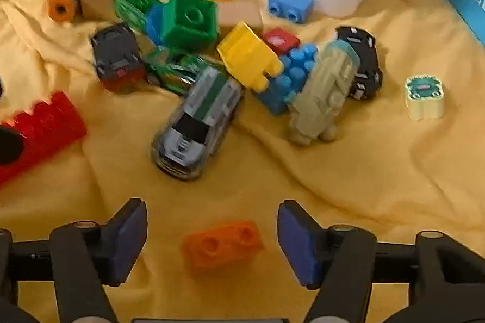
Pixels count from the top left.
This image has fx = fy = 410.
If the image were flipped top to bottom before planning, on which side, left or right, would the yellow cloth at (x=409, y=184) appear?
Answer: right
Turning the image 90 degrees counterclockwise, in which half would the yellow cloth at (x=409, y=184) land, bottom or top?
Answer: top
